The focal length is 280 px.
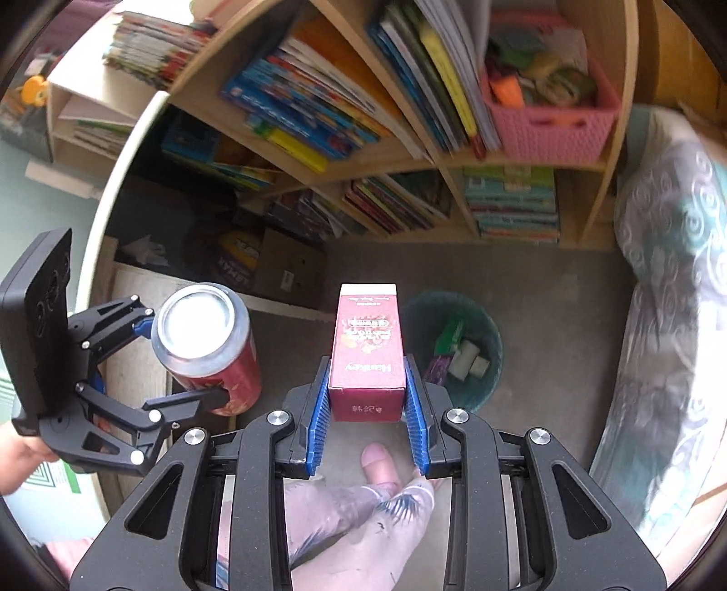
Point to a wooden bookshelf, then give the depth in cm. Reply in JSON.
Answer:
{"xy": [408, 137], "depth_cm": 34.6}

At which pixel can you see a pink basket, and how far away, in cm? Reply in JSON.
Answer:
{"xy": [545, 109], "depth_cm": 21.5}

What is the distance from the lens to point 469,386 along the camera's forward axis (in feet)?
1.847

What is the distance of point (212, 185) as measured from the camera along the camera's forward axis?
0.648 meters

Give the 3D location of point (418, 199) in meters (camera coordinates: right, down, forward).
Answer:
(0.140, -0.263, 0.689)

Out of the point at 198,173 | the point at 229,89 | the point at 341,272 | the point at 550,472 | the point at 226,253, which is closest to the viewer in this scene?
the point at 550,472

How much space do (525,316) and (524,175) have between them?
365 millimetres

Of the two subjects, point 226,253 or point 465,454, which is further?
point 226,253

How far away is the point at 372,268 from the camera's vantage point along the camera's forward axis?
90.5cm

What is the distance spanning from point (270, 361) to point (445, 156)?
969mm

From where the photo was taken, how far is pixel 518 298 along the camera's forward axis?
2.176ft

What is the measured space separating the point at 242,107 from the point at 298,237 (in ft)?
1.887

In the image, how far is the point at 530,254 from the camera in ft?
2.172

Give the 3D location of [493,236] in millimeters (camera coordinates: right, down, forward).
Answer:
(348, -171, 687)

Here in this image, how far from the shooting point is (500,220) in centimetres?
59.8

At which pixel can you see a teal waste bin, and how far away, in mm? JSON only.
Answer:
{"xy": [454, 346], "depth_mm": 620}

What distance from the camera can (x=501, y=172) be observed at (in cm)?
48.2

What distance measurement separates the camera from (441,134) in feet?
1.183

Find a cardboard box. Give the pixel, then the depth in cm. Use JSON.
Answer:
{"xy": [291, 273], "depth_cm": 85.9}

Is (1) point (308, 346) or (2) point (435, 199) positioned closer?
(2) point (435, 199)

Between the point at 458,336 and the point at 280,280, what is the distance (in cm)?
53.5
